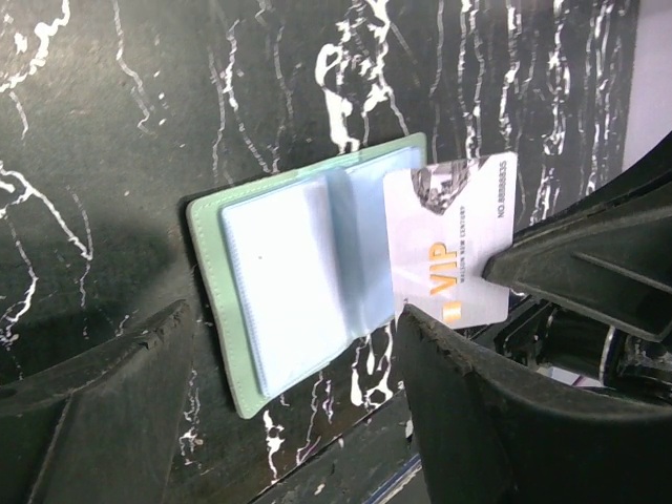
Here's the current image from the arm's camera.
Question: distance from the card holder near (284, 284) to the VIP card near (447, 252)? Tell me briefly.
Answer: Somewhere around 74 millimetres.

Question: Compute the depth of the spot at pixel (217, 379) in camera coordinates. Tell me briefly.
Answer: It's about 200 millimetres away.

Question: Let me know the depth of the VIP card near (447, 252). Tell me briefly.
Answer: It's 201 millimetres away.

